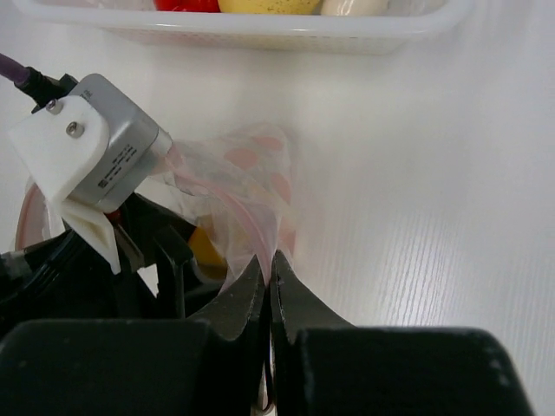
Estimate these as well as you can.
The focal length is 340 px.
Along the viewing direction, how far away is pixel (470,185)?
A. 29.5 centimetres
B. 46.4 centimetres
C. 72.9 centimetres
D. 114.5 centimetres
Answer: A.
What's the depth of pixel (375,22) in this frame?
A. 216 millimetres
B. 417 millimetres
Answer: A.
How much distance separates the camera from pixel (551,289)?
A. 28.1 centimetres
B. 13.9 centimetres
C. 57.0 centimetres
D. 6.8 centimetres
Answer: A.
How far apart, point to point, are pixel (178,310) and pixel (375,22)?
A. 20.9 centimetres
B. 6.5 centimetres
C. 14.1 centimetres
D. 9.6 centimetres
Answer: A.
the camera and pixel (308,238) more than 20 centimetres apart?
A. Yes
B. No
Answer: A.
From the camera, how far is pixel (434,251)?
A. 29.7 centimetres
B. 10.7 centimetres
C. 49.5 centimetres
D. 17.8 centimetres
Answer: A.
